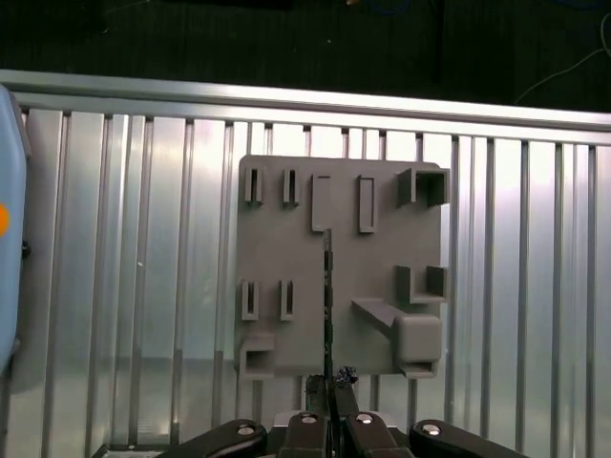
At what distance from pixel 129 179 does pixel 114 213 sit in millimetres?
36

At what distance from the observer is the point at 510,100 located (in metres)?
1.26

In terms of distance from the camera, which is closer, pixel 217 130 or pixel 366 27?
pixel 217 130

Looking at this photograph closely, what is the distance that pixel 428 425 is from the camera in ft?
0.36

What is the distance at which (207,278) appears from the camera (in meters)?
0.37

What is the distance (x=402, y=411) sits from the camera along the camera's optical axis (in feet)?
1.27

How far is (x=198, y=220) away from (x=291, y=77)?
0.94 meters

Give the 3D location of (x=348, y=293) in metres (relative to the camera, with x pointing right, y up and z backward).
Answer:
(0.044, -0.059, -0.378)

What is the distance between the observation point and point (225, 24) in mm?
1164

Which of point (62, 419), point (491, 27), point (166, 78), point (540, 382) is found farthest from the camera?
point (491, 27)

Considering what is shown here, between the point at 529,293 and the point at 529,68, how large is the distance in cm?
119.2

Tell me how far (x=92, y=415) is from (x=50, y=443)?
0.146 feet

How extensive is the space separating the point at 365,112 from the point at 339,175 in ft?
0.25

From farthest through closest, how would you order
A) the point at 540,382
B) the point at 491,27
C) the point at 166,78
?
the point at 491,27 > the point at 166,78 > the point at 540,382

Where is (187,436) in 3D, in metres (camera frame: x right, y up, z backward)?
(-0.114, -0.198, -0.366)

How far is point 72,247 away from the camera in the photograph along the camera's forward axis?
1.191ft

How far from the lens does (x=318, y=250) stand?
0.38 metres

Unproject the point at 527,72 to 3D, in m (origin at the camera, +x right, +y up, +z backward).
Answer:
(0.756, 0.546, -1.267)

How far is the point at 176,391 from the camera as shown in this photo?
36.7 centimetres

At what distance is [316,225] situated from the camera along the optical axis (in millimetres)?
365

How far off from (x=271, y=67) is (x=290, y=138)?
0.90m

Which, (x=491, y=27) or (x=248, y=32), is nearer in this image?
(x=248, y=32)

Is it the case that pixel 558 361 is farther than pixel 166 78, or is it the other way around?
pixel 166 78
